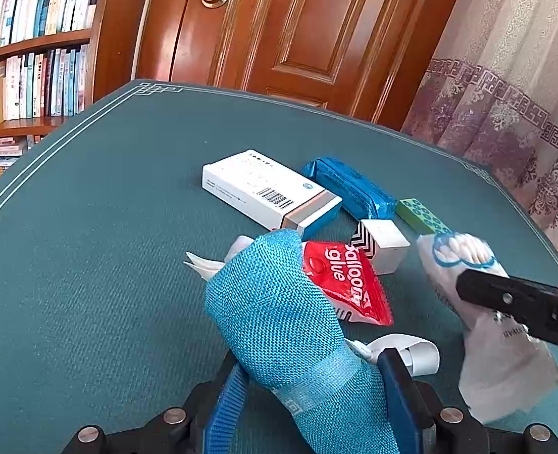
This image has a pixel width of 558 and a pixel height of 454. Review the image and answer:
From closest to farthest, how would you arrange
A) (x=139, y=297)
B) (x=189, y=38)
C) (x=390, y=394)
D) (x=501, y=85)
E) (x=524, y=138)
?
1. (x=390, y=394)
2. (x=139, y=297)
3. (x=501, y=85)
4. (x=524, y=138)
5. (x=189, y=38)

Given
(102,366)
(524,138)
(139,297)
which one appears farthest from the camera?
(524,138)

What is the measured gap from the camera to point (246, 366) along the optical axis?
0.329 ft

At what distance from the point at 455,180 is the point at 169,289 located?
18.35 inches

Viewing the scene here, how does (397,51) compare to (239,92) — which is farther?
(397,51)

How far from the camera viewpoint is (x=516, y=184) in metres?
0.585

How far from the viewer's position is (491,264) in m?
0.157

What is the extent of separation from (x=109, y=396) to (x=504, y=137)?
77.1cm

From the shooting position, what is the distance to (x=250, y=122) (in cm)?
40.6

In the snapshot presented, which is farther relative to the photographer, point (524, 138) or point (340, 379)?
point (524, 138)

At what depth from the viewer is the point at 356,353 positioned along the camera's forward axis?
0.357 feet

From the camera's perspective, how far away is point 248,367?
9.9cm

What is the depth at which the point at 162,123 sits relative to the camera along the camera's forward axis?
1.167 feet

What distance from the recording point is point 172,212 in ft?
0.747

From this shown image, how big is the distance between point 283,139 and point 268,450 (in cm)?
34.5

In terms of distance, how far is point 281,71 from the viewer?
830mm

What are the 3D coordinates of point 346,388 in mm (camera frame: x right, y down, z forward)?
(22, 55, 94)

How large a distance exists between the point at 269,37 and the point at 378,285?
0.830 m

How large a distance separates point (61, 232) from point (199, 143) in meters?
0.182

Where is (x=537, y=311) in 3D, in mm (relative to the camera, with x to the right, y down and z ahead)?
(105, 31, 91)

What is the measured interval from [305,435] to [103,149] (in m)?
0.315

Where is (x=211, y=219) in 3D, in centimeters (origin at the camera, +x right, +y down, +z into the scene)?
(-5.1, -0.7, 23.0)

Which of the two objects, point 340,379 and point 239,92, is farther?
point 239,92
